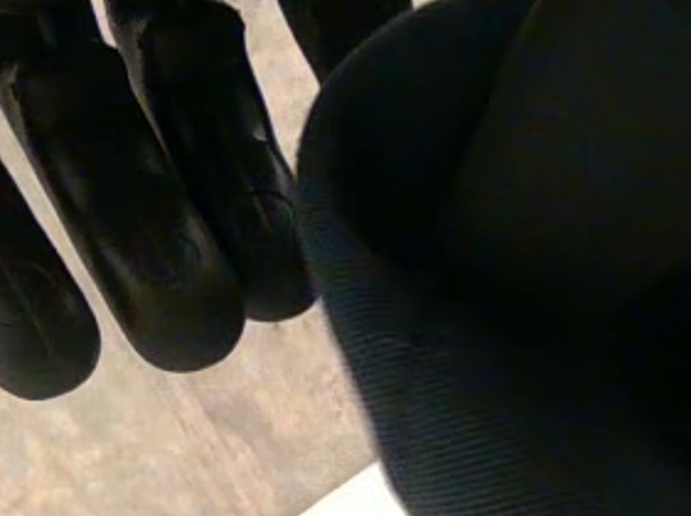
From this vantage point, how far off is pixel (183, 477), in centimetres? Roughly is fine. 77 cm.
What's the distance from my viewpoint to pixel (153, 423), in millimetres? 761 mm.
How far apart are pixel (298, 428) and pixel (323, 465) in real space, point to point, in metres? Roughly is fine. 0.04 m.
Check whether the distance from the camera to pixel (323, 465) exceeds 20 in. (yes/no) Yes.
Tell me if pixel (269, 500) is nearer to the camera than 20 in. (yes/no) No.
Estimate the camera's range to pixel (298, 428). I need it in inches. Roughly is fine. 32 in.
